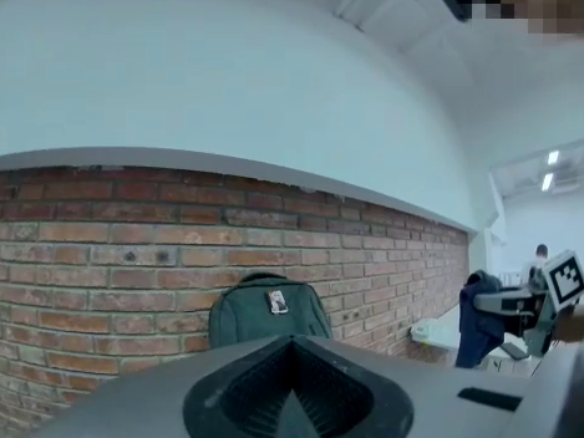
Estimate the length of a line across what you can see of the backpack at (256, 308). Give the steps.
Real span ≈ 27.1 cm
Edge pixels: (210, 312), (320, 303)
Span in pixels = sqrt((320 - 210)^2 + (312 - 303)^2) = 110 px
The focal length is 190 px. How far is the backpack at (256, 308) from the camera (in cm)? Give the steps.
Distance from the camera = focal length * real span / span in pixels = 190 * 27.1 / 110 = 46.8 cm
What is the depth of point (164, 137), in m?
0.323
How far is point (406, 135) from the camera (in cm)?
73.3
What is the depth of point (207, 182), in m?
0.496
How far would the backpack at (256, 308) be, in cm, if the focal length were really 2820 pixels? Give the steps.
Distance from the camera = focal length * real span / span in pixels = 2820 * 27.1 / 110 = 694.7 cm
